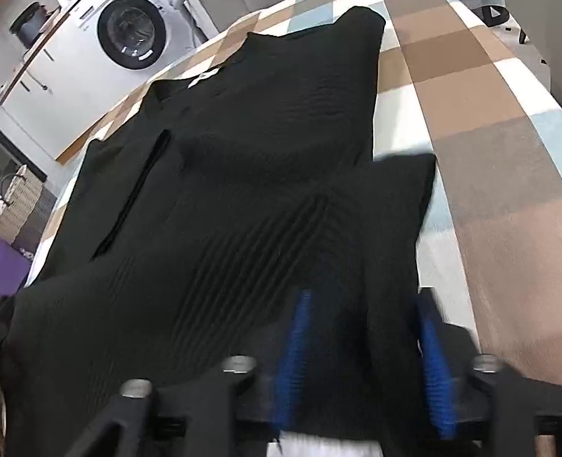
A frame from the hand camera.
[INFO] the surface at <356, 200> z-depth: 17.3cm
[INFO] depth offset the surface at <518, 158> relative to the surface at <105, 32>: -157.8cm
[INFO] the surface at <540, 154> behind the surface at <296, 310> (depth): 3.6cm
